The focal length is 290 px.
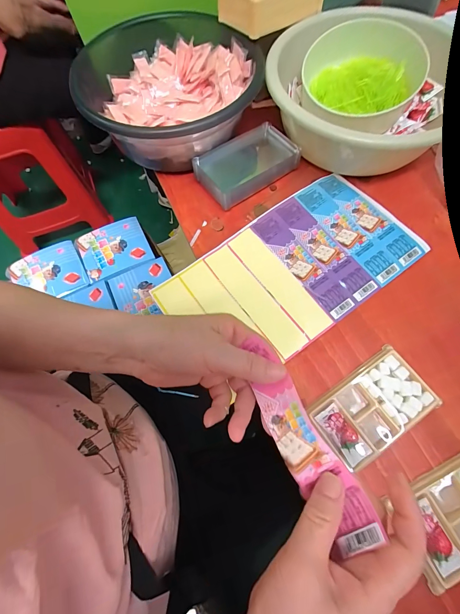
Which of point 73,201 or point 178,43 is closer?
point 178,43

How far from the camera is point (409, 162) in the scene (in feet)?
1.45

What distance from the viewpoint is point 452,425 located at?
32.4 centimetres

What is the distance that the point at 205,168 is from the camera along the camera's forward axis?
0.44 m

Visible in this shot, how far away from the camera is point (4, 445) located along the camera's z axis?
192 mm

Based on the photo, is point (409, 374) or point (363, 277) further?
point (363, 277)

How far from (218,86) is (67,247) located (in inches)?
20.21

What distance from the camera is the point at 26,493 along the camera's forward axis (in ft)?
0.59

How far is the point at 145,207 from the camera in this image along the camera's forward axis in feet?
4.25

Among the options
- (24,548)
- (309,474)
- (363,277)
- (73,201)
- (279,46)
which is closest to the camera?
(24,548)

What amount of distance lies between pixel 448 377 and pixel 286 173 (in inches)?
13.72

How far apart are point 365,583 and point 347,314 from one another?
10.13 inches

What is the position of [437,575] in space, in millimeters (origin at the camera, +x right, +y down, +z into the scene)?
(186, 242, 269)

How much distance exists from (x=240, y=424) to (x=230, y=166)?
1.275 feet

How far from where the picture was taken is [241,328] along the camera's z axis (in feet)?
0.82

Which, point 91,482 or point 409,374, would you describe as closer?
point 91,482

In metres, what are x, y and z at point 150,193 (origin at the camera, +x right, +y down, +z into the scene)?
(-0.350, -0.492, 1.276)

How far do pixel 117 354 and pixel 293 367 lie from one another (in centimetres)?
20.3

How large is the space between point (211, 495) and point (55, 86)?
41.64 inches

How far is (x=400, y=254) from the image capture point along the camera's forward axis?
0.39 meters

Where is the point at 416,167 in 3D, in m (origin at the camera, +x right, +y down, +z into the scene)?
(0.273, -0.205, 0.442)

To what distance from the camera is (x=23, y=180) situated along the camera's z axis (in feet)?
4.17

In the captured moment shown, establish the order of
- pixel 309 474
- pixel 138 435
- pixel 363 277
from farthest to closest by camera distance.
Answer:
1. pixel 363 277
2. pixel 138 435
3. pixel 309 474
